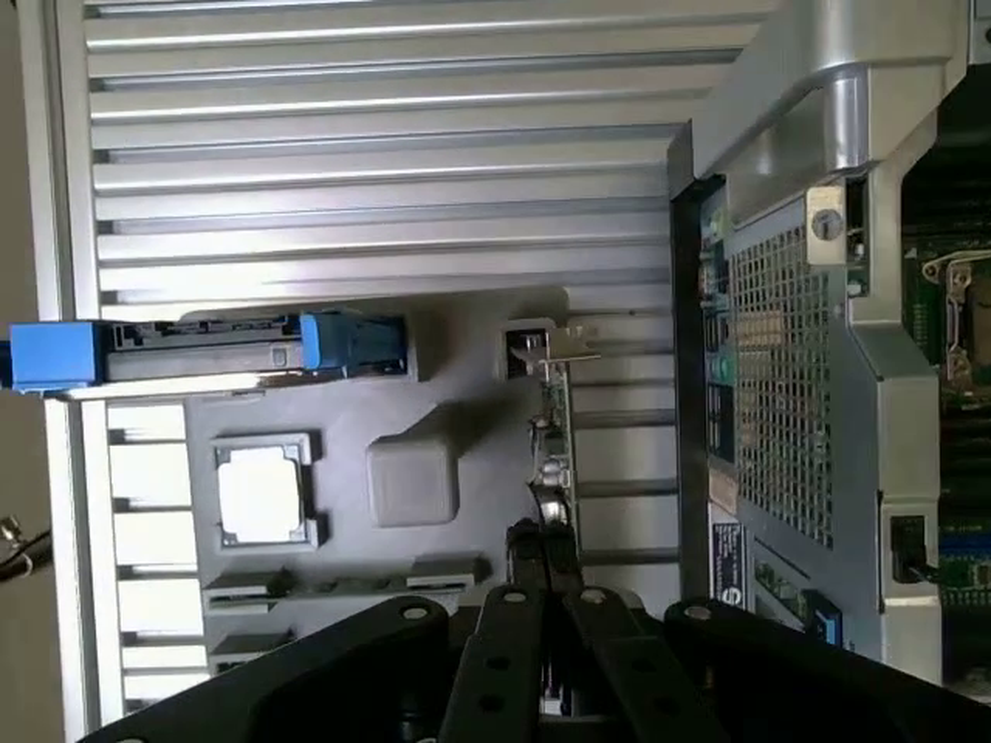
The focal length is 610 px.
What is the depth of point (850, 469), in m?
0.187
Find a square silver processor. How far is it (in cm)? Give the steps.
Pixel: (267, 514)
Opposite edges: (263, 435), (270, 549)
Size in the image = √((270 - 263)² + (549 - 435)²) = 114 px
Actual size ≈ 6.2 cm
Distance from the camera = focal length × actual size / size in the image = 610 × 6.2 / 114 = 33.2 cm
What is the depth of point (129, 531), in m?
0.347
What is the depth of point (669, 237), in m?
0.325
